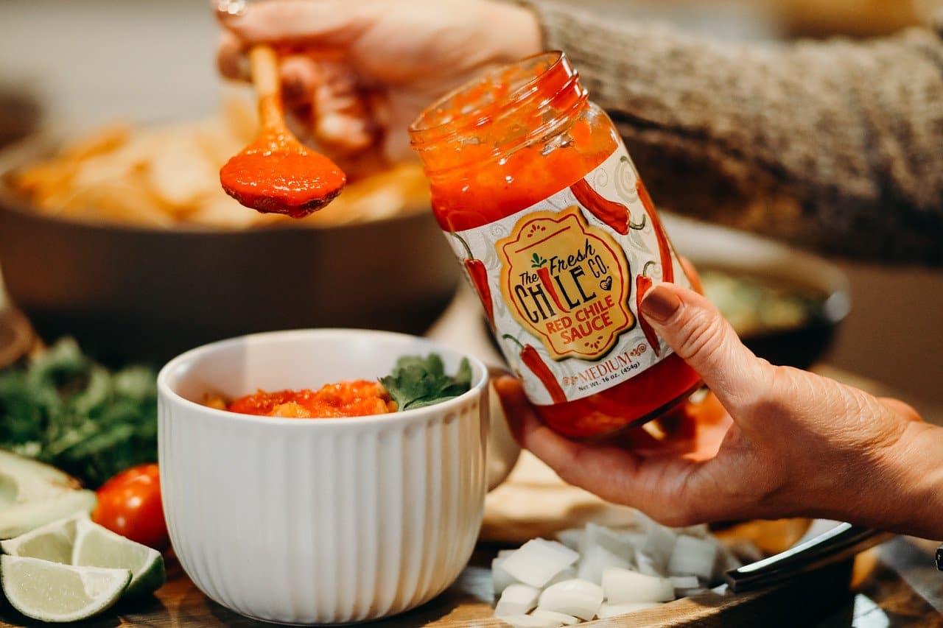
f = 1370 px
How far is the lime wedge at <118, 556> from the white ceramic bowl at <319, 482>? Answer in cm. Tell me briefly.
Best guess: 8.8 cm.
how long is the thing, the glass jar at <555, 241>
Answer in cm. Tell me briefly.
Estimated 13.2 cm.
gripper aperture needed for the white ceramic bowl at <319, 482>? Answer in cm. Tell me briefly.
11.1 cm wide.
To grasp the glass jar at <555, 241>, what opening width is needed? Answer in cm. Tell me briefly.
About 6.9 cm.
